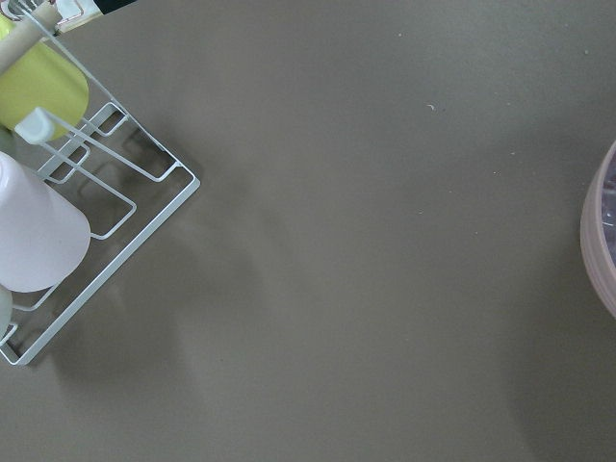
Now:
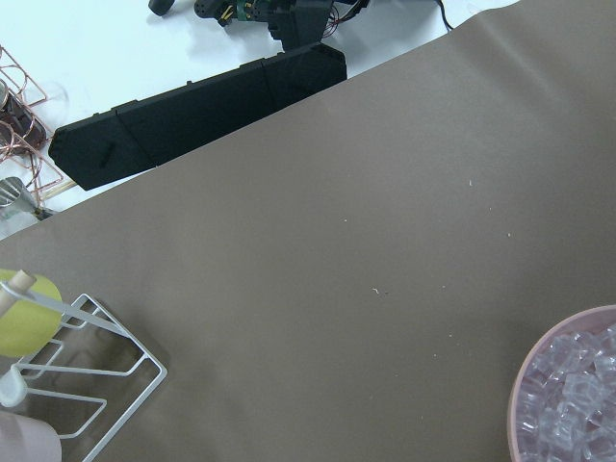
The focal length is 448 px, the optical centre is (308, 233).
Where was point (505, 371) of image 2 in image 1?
[572, 190]
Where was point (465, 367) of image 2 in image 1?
[527, 185]
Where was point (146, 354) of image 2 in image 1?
[178, 162]
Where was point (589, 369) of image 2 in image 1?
out of view
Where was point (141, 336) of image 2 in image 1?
[172, 146]
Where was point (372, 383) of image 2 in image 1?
[422, 198]
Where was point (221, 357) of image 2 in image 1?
[258, 170]
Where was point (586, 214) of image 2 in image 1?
out of view
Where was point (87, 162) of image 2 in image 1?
out of view
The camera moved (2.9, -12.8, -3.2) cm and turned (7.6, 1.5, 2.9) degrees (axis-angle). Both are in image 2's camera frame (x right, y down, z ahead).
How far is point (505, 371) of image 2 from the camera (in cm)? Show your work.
Same point in image 1: (572, 190)
Lens distortion: small
Corrected for the turn = (572, 190) rotated by (-7.6, -1.5, -2.9) degrees = (554, 237)
Parallax in y = 237 - 371 = -134 px
Pixels from centre = 237 - 233 = 4 px
Depth = (focal length * move down - pixels from centre * move ahead) / parallax = (448 * (-12.8) - 4 * (-3.2)) / (-134) = (-5734.4 - (-12.8)) / (-134) = -5721.6 / (-134) = 42.7 cm
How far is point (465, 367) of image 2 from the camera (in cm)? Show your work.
Same point in image 1: (527, 185)
Lens distortion: small
Corrected for the turn = (527, 185) rotated by (-7.6, -1.5, -2.9) degrees = (510, 234)
Parallax in y = 234 - 367 = -133 px
Pixels from centre = 234 - 233 = 1 px
Depth = (focal length * move down - pixels from centre * move ahead) / parallax = (448 * (-12.8) - 1 * (-3.2)) / (-133) = (-5734.4 - (-3.2)) / (-133) = -5731.2 / (-133) = 43.1 cm
